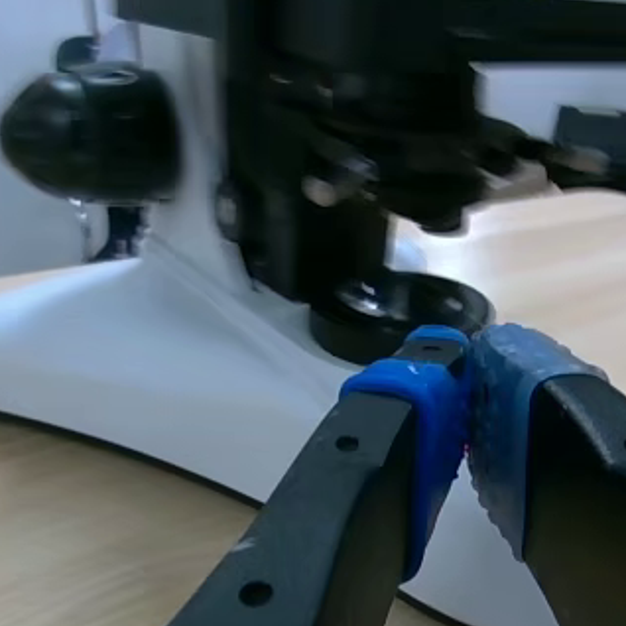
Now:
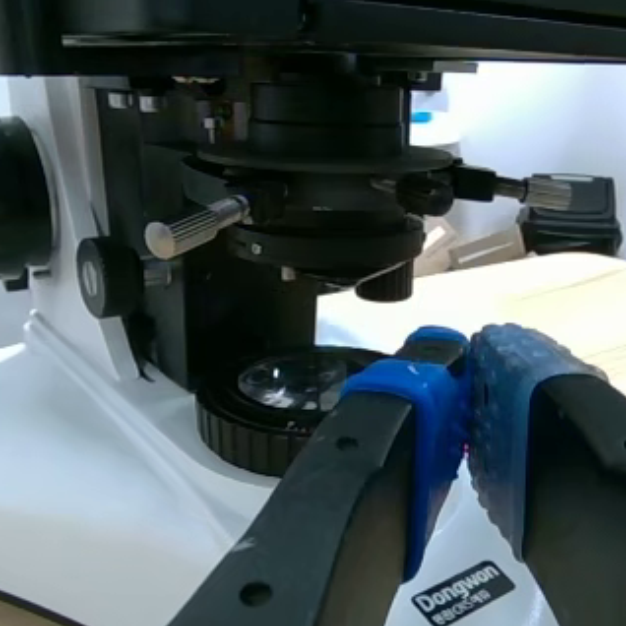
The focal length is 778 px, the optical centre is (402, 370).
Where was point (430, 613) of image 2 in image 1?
hidden
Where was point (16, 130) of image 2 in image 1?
[152, 81]
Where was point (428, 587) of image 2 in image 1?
hidden
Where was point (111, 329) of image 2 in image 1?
[229, 251]
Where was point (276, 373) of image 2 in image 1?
[365, 287]
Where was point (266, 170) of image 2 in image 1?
[384, 137]
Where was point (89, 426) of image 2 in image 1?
[212, 326]
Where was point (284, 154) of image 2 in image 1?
[397, 125]
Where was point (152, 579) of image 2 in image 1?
[273, 442]
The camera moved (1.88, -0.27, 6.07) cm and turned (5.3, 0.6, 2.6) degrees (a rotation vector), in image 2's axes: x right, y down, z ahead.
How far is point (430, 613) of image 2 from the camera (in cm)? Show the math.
Match in image 1: hidden, so can't triangulate
Estimated depth ≈ 17.0 cm
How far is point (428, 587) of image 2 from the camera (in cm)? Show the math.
Match in image 1: hidden, so can't triangulate
Estimated depth ≈ 17.5 cm
